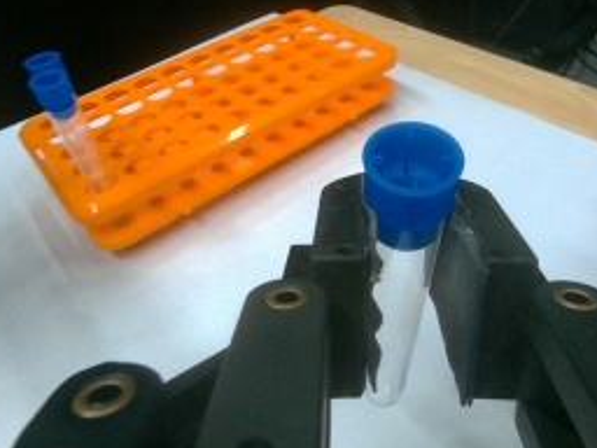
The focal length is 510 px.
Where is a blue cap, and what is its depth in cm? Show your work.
Location: (411, 152)
Edges: (413, 122), (413, 248)
Size in the image = 248 - 122 = 126 px
Actual size ~ 1.9 cm
Depth = focal length * actual size / size in the image = 510 * 1.9 / 126 = 7.7 cm
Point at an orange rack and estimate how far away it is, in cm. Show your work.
Location: (220, 110)
Edges: (56, 194), (369, 37)
Size in the image = sqrt((369 - 56)**2 + (194 - 37)**2) = 350 px
Actual size ~ 23.8 cm
Depth = focal length * actual size / size in the image = 510 * 23.8 / 350 = 34.7 cm
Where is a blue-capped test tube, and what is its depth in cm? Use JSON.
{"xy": [52, 87], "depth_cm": 23.1}
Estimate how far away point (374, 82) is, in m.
0.39
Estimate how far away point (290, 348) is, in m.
0.06
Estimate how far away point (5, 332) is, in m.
0.27
